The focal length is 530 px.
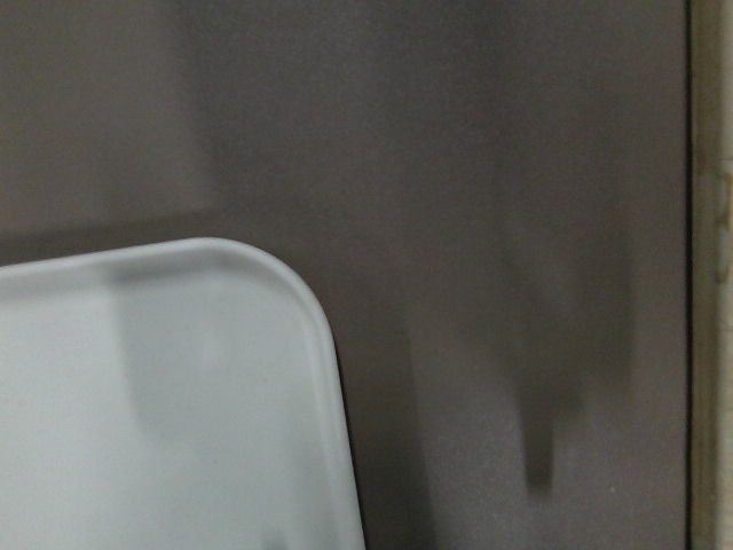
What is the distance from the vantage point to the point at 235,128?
152 mm

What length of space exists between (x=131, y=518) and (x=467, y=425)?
0.113 meters

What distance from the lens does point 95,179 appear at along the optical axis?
0.156 meters

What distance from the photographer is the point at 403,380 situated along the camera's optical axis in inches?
6.37

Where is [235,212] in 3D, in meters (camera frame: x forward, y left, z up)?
(0.156, 0.039, 0.018)

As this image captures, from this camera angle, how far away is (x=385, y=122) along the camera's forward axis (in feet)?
0.493

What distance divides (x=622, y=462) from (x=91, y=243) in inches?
6.89

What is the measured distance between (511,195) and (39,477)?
0.566 feet

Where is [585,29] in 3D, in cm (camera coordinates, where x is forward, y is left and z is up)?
(14.4, -6.0, 6.7)

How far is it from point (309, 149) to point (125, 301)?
2.84 inches

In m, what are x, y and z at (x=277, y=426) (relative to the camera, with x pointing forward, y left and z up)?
(0.164, 0.028, -0.048)

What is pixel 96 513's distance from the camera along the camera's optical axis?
17.1cm

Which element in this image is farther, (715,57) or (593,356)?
(593,356)

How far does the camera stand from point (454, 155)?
0.151 meters

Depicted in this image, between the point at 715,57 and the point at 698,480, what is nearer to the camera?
the point at 715,57

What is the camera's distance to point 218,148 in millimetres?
153

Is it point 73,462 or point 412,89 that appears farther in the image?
point 73,462

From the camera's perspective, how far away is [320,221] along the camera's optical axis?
0.509 feet

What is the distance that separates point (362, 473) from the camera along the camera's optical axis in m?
0.167

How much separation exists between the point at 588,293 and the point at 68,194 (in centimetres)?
15.6

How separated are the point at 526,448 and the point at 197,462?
0.338 ft
